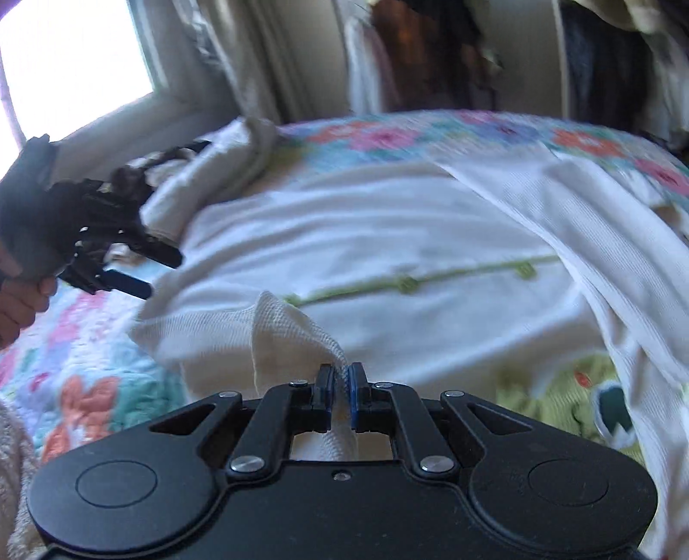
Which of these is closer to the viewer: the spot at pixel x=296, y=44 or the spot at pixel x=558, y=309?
Going with the spot at pixel x=558, y=309.

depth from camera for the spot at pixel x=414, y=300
The camera is 25.7cm from the spot at pixel x=414, y=300.

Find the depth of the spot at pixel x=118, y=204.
About 19.1cm.

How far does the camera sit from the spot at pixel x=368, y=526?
The depth is 4.3cm.

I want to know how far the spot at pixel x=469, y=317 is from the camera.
Depth: 23.1cm.

